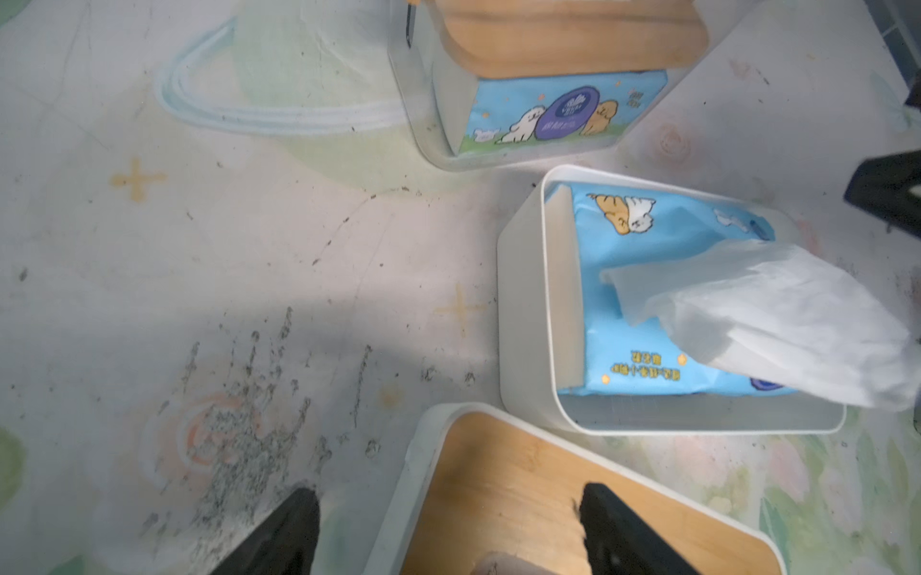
gripper advance needed to reach the blue tissue pack: 9.6 cm
offset from gripper axis to the blue tissue pack: Right 9.1 cm and up 5.0 cm
